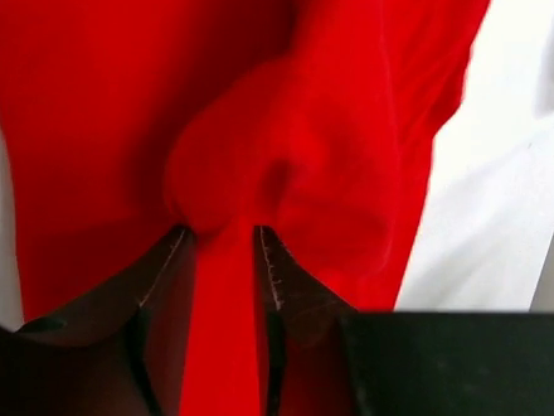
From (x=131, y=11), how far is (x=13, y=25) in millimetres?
31

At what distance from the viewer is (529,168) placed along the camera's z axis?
1.550 feet

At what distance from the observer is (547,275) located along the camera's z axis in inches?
28.13

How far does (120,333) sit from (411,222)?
254 millimetres

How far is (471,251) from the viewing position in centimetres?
43.3

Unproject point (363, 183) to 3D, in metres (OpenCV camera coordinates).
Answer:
(0.030, -0.009, 0.178)

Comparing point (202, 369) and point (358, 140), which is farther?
point (202, 369)

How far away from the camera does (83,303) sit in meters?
0.087

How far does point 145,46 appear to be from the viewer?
0.431 feet

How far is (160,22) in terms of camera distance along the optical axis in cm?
13.2

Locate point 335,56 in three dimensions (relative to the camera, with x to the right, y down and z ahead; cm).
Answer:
(1.8, -4.7, 15.4)

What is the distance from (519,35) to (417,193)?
0.143 meters

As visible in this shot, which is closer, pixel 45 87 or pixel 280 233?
pixel 45 87

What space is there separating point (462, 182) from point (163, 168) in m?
0.267

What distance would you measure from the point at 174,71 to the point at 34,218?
0.187 feet

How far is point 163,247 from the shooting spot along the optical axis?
12.1cm

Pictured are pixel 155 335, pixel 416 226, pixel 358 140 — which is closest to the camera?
pixel 155 335

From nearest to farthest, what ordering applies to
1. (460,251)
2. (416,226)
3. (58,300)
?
(58,300) → (416,226) → (460,251)

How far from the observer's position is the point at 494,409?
33 millimetres

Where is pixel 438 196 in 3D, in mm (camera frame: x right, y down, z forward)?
(107, -8, 336)

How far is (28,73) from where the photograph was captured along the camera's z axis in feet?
0.369

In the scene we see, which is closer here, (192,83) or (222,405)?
(192,83)

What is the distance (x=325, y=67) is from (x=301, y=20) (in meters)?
0.016
